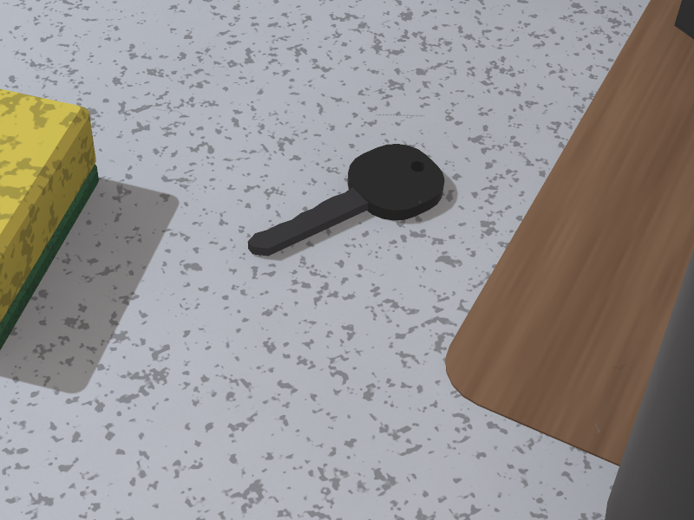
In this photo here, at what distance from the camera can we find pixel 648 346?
286mm

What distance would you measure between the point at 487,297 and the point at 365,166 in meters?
0.05

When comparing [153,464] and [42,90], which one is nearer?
[153,464]

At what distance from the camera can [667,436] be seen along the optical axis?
195 mm

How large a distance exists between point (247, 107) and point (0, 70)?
0.07m

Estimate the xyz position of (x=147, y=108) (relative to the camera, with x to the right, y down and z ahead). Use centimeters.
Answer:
(-5.6, -4.2, 33.5)

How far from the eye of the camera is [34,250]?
0.28 metres

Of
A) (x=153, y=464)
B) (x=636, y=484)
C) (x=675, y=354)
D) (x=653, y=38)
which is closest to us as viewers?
(x=675, y=354)

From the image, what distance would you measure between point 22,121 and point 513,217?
0.13 m

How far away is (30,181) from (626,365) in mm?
145

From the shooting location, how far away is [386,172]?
317 millimetres

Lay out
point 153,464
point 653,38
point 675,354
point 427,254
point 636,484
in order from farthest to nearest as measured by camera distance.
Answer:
point 653,38, point 427,254, point 153,464, point 636,484, point 675,354

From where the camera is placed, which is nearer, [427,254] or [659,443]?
[659,443]

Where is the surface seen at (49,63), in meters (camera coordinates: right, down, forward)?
(-0.086, -0.056, 0.347)

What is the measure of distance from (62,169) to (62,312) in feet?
0.11

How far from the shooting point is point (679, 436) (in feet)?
0.61

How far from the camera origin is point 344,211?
30.7cm

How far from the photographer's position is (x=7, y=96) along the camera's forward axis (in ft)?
0.97

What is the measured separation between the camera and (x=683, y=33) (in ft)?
1.22

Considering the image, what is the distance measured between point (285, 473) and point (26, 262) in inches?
3.10

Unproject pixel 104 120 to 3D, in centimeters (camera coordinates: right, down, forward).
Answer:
(-6.7, -3.8, 33.1)

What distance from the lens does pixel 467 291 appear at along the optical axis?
29.5 cm
